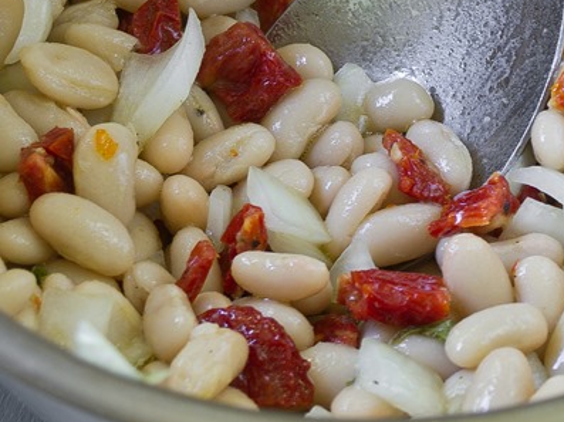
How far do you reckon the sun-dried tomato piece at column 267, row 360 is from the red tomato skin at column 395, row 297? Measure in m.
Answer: Just about 0.028 m.
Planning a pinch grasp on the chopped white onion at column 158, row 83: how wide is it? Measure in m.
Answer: About 0.012 m across.
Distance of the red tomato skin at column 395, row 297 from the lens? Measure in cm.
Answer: That's 33.5 cm.
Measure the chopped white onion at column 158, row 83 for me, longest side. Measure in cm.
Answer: That's around 2.2 cm.
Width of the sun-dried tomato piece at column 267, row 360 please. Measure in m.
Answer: About 0.011 m, judging by the image.
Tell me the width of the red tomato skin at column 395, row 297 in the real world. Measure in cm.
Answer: 0.9 cm
